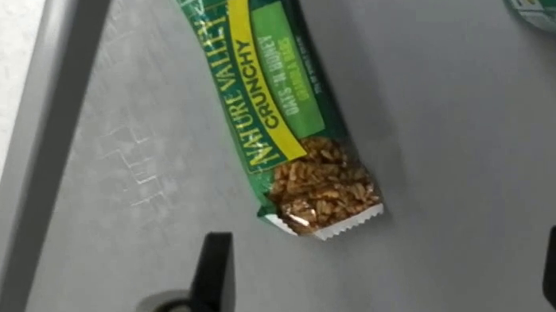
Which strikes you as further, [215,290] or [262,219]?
[262,219]

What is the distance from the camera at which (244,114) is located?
0.749 feet

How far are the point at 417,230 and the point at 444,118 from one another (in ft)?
0.175

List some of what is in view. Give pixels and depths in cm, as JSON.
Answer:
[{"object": "green wrapper", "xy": [268, 86], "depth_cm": 22.7}, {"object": "gray tray", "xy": [467, 161], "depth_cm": 26.2}]

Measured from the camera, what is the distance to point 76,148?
0.256 m

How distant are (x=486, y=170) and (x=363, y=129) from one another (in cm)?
6.0

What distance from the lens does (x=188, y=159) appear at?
25.8 centimetres

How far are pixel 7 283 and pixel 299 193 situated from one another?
13.5cm

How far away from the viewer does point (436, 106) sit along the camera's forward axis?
0.839 ft

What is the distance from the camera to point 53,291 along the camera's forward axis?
270mm

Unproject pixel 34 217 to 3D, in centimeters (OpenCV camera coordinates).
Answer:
(-10.6, 2.7, 25.4)

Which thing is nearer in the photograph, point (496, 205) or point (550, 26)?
point (550, 26)

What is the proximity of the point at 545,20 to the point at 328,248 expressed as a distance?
0.132 m

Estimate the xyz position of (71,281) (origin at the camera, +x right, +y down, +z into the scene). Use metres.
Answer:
(-0.097, 0.059, 0.269)

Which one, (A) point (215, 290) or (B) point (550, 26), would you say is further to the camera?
(B) point (550, 26)

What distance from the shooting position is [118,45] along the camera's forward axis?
24.7 cm

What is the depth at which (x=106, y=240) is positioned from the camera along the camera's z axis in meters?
0.265

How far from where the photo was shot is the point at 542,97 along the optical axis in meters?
0.256
